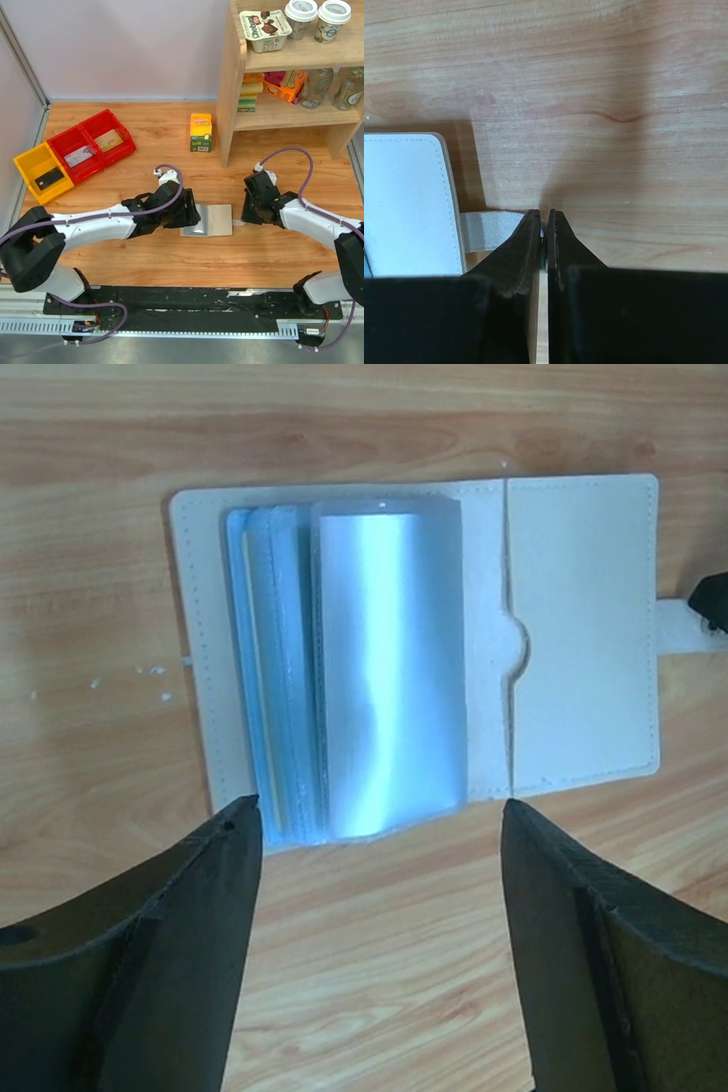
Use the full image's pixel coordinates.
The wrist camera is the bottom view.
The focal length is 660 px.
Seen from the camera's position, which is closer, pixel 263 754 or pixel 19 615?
pixel 19 615

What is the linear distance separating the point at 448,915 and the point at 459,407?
0.17 m

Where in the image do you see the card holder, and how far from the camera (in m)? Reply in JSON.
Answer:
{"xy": [581, 637], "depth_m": 0.230}

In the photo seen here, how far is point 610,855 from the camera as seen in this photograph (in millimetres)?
272

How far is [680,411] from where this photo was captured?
9.33 inches

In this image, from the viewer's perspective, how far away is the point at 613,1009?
2.97 inches

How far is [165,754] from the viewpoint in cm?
18.3

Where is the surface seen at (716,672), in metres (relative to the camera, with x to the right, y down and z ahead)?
(0.153, -0.024, 0.277)

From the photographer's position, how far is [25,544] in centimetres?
15.8

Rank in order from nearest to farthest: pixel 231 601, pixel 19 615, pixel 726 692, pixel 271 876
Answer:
pixel 19 615 < pixel 231 601 < pixel 271 876 < pixel 726 692

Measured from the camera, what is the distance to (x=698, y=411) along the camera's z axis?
0.24 metres

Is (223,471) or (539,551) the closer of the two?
(223,471)

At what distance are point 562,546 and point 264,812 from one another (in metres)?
0.13

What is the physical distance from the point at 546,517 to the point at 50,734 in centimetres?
16.4

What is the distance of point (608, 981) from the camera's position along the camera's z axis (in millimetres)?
77

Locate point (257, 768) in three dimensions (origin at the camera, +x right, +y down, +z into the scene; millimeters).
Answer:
(-31, 12, 190)

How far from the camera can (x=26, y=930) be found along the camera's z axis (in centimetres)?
7.6

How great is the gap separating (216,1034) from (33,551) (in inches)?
4.68
